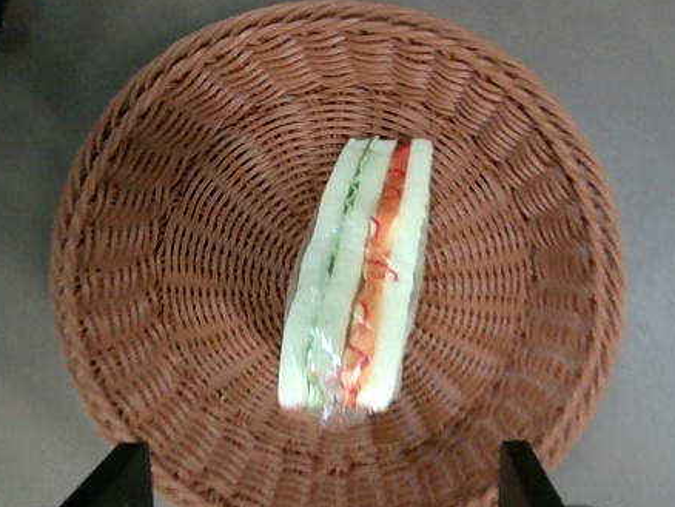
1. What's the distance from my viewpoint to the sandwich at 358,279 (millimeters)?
260
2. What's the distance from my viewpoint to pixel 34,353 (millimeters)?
387
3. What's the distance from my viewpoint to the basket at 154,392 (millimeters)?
353
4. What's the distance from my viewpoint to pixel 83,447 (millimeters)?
395
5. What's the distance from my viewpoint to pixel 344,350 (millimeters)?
241
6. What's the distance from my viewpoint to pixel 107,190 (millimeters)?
314
